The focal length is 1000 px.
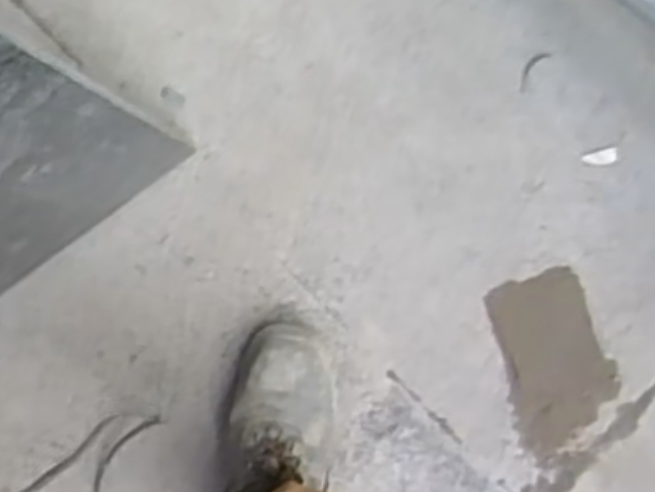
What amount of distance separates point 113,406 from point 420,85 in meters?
0.494

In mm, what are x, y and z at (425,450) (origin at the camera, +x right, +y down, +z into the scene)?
(111, 231, 1132)

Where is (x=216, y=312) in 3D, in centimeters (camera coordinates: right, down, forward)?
(-12.1, 7.3, 111.2)

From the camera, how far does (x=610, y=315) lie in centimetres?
112.3

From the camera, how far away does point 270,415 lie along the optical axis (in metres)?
1.065

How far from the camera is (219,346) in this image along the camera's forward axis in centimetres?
111.9

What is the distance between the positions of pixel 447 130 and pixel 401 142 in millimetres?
52

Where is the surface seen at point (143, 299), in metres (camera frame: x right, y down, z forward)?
(-0.202, 0.058, 1.125)

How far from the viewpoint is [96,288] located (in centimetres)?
110.9

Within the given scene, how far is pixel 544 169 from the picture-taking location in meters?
1.108

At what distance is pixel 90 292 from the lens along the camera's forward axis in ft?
3.641

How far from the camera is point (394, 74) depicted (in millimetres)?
1092

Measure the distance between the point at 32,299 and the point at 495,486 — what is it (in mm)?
560

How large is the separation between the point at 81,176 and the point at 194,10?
27.5 cm

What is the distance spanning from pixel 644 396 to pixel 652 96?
0.339 meters

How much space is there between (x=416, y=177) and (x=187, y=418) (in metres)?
0.370

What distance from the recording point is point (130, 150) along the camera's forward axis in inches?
37.21

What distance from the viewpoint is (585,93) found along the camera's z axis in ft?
3.618
